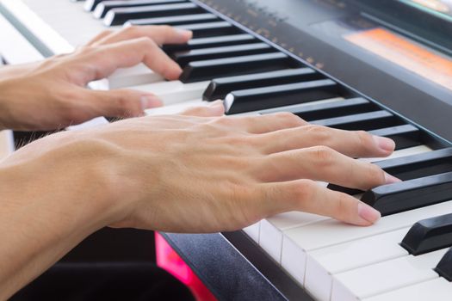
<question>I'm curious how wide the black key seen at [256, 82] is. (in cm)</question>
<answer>Roughly 0.9 centimetres.</answer>
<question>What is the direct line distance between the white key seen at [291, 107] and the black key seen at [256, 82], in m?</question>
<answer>Roughly 0.047 metres.</answer>
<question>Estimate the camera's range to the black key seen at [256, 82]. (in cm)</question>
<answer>Roughly 72.7 centimetres.</answer>
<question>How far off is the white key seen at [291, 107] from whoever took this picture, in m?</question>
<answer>Roughly 0.690 metres.</answer>
